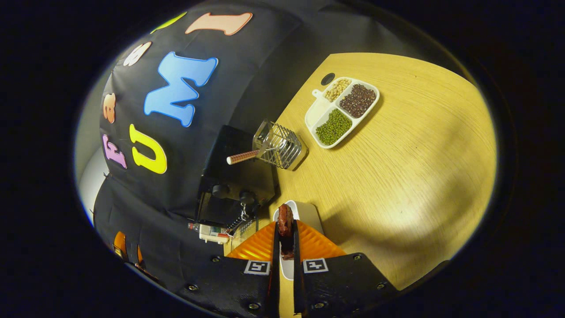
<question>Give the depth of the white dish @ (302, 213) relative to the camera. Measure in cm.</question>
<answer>Estimated at 18.3 cm.</answer>
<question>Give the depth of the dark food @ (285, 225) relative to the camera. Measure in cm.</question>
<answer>Estimated at 11.1 cm.</answer>
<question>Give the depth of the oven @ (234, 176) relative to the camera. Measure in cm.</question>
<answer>Estimated at 28.5 cm.</answer>
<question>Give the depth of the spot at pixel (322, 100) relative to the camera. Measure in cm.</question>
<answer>Estimated at 26.3 cm.</answer>
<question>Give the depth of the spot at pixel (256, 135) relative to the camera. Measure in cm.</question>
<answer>Estimated at 33.2 cm.</answer>
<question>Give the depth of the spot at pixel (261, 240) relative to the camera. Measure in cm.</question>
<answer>Estimated at 9.7 cm.</answer>
